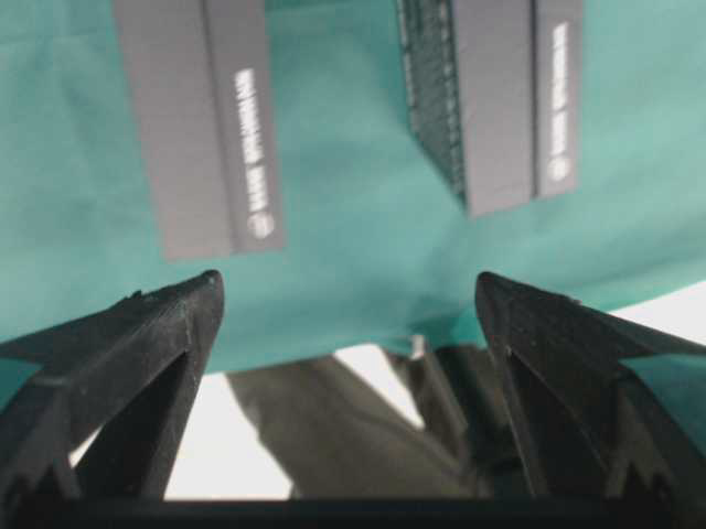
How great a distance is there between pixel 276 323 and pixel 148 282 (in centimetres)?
8.6

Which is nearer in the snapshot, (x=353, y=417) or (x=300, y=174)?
(x=300, y=174)

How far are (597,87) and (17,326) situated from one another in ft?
1.208

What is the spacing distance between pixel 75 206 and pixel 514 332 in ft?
0.990

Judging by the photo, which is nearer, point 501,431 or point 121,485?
point 121,485

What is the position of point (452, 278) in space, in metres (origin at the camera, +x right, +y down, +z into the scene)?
(0.073, 0.013, 0.464)

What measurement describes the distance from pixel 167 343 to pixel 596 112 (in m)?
0.360

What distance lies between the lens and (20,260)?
15.23 inches

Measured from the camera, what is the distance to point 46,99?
1.120 feet

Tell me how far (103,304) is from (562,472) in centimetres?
34.2

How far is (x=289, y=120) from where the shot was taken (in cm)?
37.7

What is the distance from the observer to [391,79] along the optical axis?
1.239 ft

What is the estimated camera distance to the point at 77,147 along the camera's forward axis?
0.358 meters

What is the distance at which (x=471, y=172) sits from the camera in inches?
12.55

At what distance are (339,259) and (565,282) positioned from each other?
168mm

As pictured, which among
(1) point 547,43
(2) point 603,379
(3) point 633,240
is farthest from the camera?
(3) point 633,240

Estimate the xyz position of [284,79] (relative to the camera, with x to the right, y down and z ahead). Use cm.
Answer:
(-3.0, -9.3, 36.4)

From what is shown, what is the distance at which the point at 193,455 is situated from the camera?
1.629ft

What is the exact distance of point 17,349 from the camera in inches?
4.27

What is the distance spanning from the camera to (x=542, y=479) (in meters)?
0.125

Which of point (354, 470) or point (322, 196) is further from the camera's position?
point (354, 470)

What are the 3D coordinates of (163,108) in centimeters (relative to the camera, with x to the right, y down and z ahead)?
(-6.7, -5.7, 26.5)

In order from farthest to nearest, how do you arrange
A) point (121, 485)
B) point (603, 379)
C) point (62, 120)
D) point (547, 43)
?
point (62, 120), point (547, 43), point (121, 485), point (603, 379)
